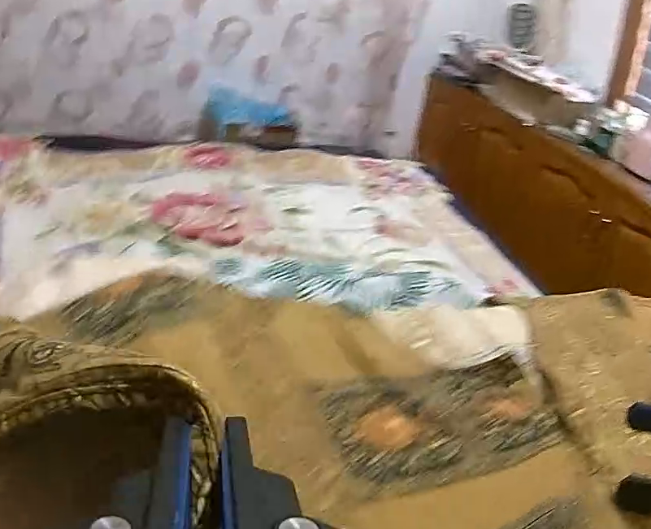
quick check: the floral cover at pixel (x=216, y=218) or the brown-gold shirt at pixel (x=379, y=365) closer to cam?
the brown-gold shirt
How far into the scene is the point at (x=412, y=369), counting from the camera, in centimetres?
approx. 34.7 centimetres
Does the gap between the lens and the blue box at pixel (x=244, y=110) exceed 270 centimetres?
no
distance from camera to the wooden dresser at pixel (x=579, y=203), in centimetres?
approx. 155.4 centimetres
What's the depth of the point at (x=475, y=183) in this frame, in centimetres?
approx. 205.5 centimetres
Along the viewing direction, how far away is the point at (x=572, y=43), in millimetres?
approx. 1902 millimetres
